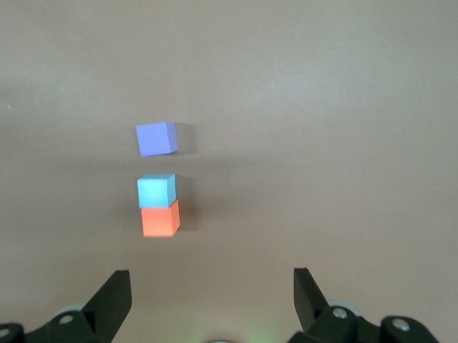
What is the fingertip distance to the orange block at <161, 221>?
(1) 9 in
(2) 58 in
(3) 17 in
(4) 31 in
(3) 17 in
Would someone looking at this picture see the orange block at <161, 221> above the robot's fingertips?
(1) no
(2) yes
(2) yes
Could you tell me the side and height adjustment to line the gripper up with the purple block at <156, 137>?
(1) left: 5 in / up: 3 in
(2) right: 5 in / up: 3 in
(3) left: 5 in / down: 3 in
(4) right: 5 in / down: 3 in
(1) left: 5 in / up: 3 in
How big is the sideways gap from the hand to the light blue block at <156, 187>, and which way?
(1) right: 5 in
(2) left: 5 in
(2) left: 5 in
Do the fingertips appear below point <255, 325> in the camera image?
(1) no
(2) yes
(1) no
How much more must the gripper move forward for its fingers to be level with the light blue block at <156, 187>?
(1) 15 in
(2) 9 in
(1) 15 in
